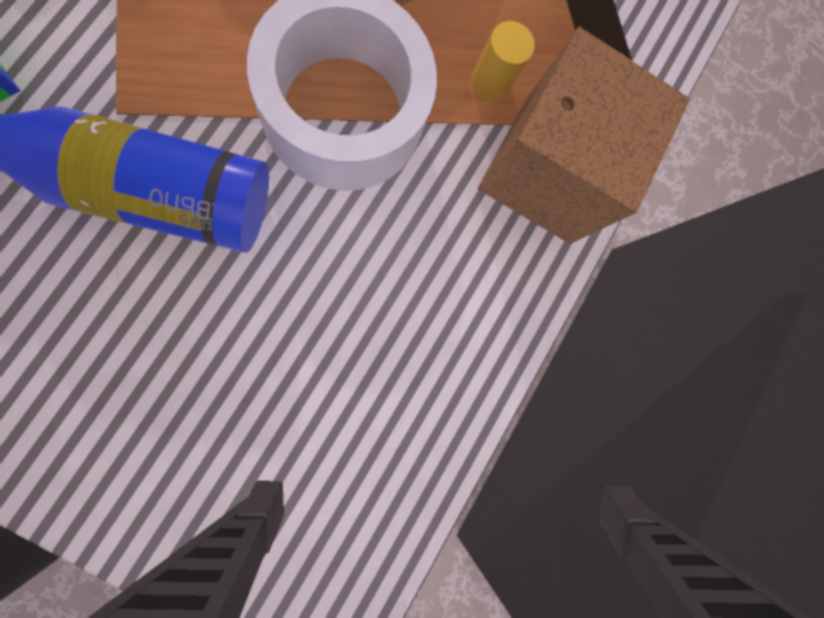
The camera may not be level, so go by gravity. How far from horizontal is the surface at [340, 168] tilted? 90 degrees
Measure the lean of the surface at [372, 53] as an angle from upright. 0 degrees
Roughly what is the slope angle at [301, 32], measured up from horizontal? 90 degrees
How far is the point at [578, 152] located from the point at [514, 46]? 8.8cm
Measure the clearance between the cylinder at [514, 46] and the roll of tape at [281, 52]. 3.9cm
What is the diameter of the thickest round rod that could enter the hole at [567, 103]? 0.8cm
